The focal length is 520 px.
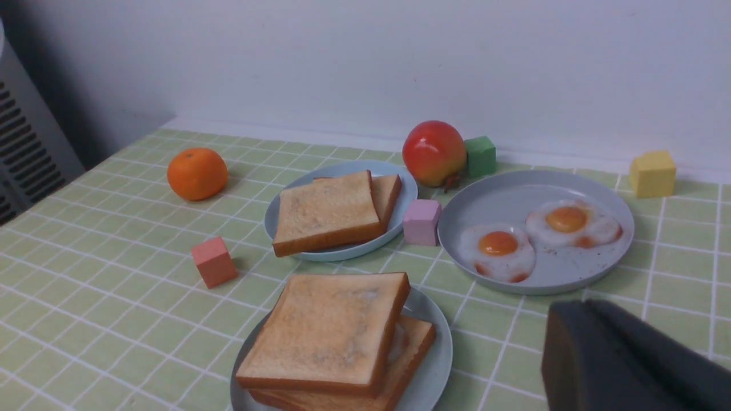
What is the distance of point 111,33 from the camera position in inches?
36.58

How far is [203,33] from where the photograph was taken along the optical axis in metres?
0.818

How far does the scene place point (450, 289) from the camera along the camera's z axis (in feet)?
1.620

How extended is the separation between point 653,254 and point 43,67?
1.209 metres

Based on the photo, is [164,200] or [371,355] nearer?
[371,355]

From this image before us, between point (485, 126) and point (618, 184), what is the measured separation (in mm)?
177

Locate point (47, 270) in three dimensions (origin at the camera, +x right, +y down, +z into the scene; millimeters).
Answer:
(-411, 69, 650)

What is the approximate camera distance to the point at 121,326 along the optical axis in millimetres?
541

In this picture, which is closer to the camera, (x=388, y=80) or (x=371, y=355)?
(x=371, y=355)

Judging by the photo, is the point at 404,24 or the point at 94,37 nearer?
the point at 404,24

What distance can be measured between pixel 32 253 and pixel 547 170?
2.178ft

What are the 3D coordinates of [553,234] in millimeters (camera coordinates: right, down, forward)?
(176, 19, 517)

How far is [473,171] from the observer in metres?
0.633

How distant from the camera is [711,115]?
20.96 inches

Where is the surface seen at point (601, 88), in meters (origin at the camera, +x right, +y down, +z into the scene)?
(0.246, -0.139, 0.571)

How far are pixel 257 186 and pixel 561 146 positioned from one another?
0.403m

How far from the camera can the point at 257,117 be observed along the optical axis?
0.875 metres

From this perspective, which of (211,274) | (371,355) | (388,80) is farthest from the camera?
(388,80)

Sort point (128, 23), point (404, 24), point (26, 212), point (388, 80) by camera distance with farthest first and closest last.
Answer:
point (128, 23), point (26, 212), point (388, 80), point (404, 24)

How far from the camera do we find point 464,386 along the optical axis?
0.407 metres

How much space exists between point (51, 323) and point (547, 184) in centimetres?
56.7

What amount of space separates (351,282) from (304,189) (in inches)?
7.68

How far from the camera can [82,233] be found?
0.708 m
